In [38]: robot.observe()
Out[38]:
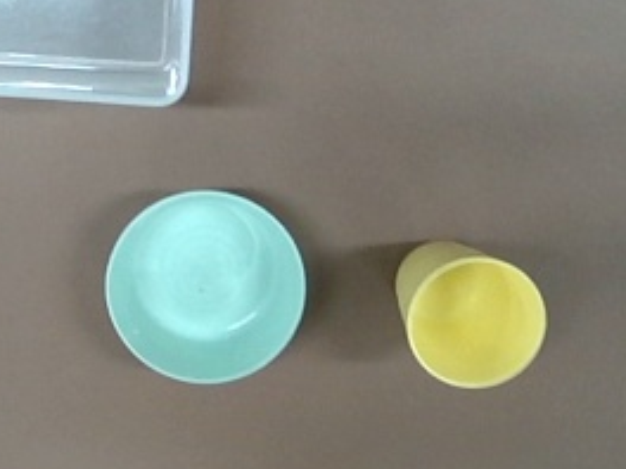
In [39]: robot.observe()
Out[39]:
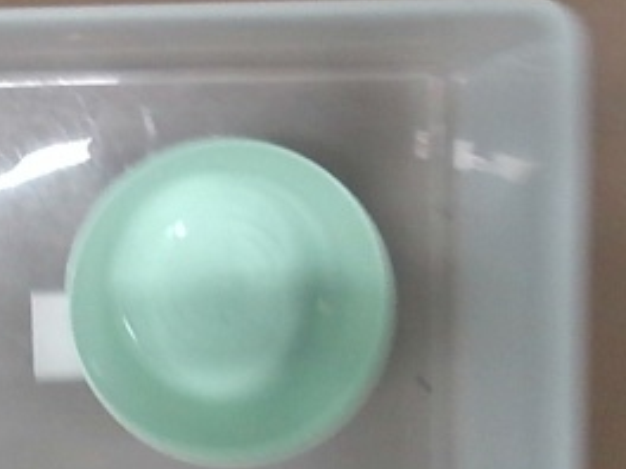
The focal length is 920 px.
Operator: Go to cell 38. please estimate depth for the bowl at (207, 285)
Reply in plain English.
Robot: 59 centimeters or so.
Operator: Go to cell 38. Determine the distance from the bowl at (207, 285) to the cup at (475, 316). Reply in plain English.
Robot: It's about 17 centimeters.
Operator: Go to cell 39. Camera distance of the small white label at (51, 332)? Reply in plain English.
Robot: 38 centimeters.
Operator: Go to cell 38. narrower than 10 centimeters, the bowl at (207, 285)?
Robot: no
